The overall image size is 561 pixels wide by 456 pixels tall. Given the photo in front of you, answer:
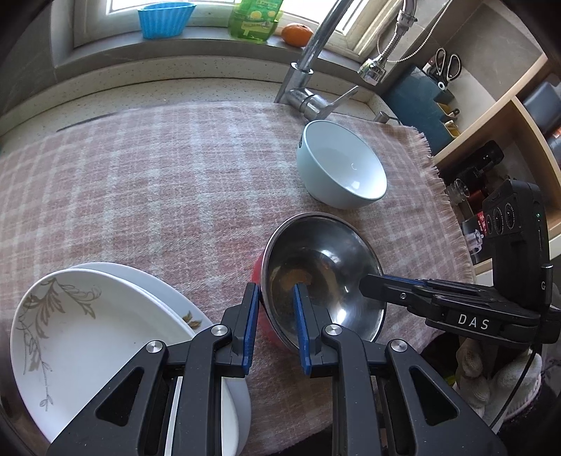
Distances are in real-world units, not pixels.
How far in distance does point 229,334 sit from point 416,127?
621 mm

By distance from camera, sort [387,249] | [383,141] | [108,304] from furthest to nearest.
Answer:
[383,141], [387,249], [108,304]

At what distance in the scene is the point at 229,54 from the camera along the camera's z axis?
304 mm

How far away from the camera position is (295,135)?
281mm

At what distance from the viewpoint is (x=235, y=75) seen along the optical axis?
0.346m

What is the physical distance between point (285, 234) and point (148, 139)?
0.194 m

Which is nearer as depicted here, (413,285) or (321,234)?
(413,285)

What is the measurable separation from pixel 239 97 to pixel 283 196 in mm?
241

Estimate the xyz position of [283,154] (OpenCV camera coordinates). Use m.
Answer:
(0.008, -0.099, 0.257)

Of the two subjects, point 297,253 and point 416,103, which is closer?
point 297,253

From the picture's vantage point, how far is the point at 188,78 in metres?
0.313

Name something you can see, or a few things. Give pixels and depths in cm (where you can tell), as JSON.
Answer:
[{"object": "pale blue bowl", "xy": [342, 164], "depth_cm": 24.8}, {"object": "pink checked cloth", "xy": [157, 182], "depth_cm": 18.5}, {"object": "green bottle", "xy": [254, 17]}, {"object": "tap", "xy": [295, 82], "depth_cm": 26.7}, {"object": "orange", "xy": [296, 33]}, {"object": "blue cup", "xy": [164, 19]}]

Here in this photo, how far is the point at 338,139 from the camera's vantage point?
238 mm

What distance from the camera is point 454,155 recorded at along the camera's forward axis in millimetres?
358

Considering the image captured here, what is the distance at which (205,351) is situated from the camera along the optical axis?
0.215 ft

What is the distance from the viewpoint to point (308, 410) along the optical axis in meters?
0.155

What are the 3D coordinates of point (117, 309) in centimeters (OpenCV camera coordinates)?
(-11.0, 5.3, 11.3)

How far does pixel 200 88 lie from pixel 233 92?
2.48 inches
